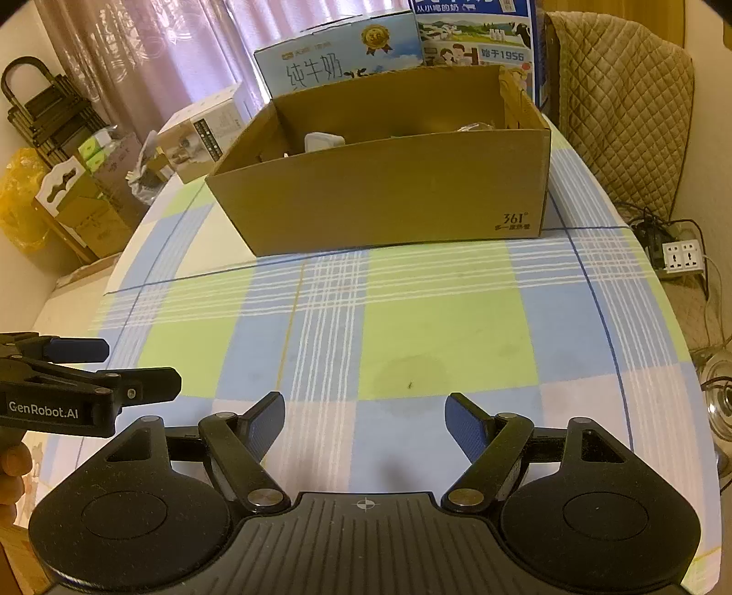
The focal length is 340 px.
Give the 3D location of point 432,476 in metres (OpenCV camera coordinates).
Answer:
(0.047, 0.114, 0.223)

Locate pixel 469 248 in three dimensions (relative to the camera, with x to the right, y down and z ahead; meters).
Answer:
(0.106, -0.070, 0.338)

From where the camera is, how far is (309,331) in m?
0.33

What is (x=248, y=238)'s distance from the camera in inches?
14.98

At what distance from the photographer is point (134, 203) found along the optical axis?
3.438ft

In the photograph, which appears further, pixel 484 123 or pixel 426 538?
pixel 484 123

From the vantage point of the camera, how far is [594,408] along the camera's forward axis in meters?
0.22

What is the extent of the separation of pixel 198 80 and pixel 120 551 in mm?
1792

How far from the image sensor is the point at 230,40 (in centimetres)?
103.0

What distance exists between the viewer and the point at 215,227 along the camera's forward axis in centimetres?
48.1

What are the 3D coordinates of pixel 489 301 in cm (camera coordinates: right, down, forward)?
(11.2, -1.4, 29.6)

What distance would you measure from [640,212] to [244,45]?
5.201 feet

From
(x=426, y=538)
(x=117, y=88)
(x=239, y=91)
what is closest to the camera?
(x=426, y=538)

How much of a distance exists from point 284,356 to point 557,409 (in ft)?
0.80

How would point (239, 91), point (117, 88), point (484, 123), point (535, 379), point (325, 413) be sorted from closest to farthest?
point (535, 379), point (325, 413), point (484, 123), point (239, 91), point (117, 88)

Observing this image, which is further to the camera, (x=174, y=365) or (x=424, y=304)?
(x=174, y=365)

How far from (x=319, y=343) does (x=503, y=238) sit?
214mm

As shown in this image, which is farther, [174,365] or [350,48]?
[350,48]

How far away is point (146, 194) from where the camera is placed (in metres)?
1.01

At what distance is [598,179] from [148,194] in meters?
1.41

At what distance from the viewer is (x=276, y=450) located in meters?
0.26

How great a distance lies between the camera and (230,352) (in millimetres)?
335

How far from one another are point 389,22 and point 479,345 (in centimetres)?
51.4
